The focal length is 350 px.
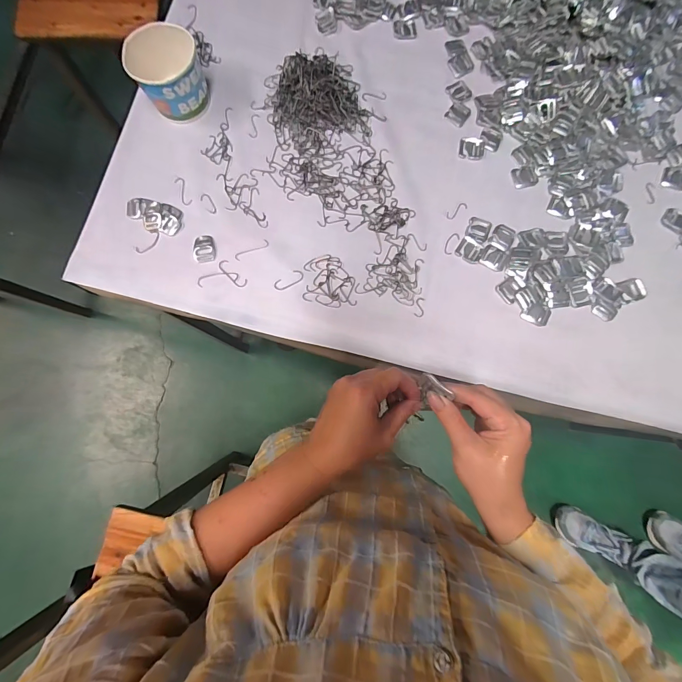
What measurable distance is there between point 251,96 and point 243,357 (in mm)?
872

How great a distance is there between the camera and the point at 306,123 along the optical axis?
0.509m

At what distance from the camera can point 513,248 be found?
0.481 meters

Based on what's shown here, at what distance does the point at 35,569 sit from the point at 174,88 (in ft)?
5.187

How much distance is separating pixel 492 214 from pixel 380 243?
0.535 ft

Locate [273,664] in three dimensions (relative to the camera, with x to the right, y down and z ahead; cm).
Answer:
(-3.4, 16.1, 17.5)

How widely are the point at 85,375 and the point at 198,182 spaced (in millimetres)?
1050

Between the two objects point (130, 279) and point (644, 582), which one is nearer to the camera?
point (130, 279)

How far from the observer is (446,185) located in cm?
50.0

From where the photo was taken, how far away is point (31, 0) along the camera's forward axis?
0.743 meters

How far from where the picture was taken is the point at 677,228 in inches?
18.87

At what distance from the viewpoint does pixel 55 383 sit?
1.256m

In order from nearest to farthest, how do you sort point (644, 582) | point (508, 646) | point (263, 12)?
point (508, 646), point (263, 12), point (644, 582)

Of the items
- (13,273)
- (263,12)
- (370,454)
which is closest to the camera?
(370,454)

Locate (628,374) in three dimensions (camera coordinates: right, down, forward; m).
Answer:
(0.376, 0.043, 0.460)

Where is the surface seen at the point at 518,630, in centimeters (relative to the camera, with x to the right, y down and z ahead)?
(10.4, 17.0, 20.7)

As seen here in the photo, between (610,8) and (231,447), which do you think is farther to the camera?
(231,447)

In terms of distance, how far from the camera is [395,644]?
190mm

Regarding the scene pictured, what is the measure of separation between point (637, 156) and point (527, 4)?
28.0cm

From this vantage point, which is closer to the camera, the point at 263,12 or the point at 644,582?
the point at 263,12

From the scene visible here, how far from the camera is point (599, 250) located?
1.554ft

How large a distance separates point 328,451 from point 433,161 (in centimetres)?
43.0

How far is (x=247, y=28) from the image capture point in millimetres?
544
